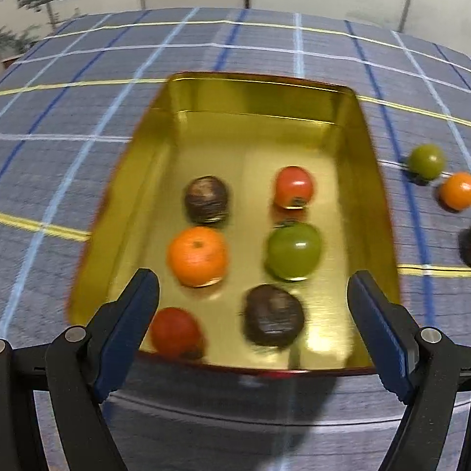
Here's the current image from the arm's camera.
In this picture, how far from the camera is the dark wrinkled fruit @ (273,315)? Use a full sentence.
The dark wrinkled fruit @ (273,315) is at a depth of 15.2 cm.

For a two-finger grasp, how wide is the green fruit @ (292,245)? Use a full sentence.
The green fruit @ (292,245) is roughly 3.3 cm across.

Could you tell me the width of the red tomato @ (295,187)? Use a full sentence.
The real-world width of the red tomato @ (295,187) is close to 2.8 cm.

